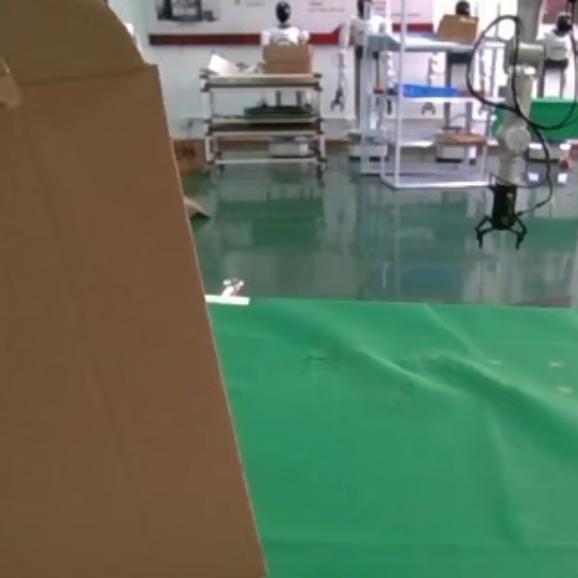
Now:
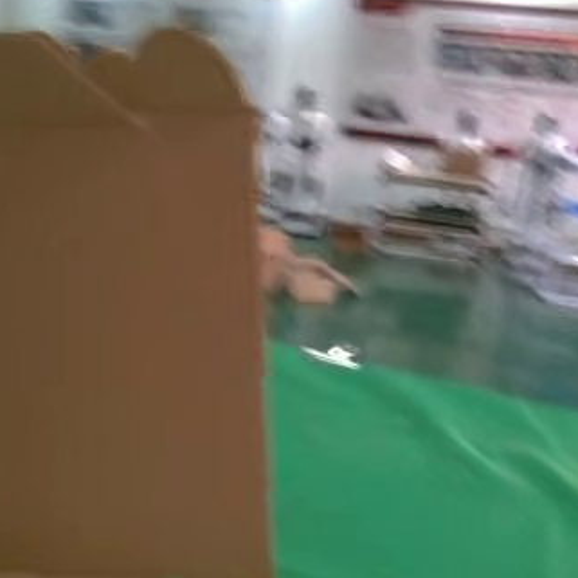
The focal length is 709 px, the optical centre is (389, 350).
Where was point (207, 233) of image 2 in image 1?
[127, 219]
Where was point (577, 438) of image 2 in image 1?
[485, 332]
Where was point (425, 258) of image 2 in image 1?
[265, 163]
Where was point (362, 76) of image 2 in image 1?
out of view
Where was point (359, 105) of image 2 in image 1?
[161, 9]
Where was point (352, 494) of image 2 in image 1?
[292, 442]
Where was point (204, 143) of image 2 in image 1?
[102, 113]
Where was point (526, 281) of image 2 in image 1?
[370, 170]
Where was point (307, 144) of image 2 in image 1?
hidden
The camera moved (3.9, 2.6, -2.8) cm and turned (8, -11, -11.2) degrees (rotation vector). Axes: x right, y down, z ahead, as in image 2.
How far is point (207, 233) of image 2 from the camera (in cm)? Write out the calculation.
Same point in image 1: (127, 219)
Lens distortion: small
With the camera's turn undone = (127, 219) rotated by (-8, 11, 11.2) degrees = (295, 291)
Shift in x = 295 - 207 = 88 px
Pixels from centre = 295 - 389 = -94 px
Depth = (focal length * move right - pixels from centre * move ahead) / shift = (709 * 3.9 - (-94) * (-2.8)) / 88 = (2765.1 - 263.2) / 88 = 2501.9 / 88 = 28.4 cm
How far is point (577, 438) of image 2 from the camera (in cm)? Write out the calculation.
Same point in image 1: (485, 332)
Lens distortion: small
With the camera's turn undone = (485, 332) rotated by (-8, 11, 11.2) degrees = (622, 466)
Shift in x = 622 - 577 = 45 px
Pixels from centre = 622 - 389 = 233 px
Depth = (focal length * move right - pixels from centre * move ahead) / shift = (709 * 3.9 - 233 * (-2.8)) / 45 = (2765.1 - (-652.4)) / 45 = 3417.5 / 45 = 75.9 cm
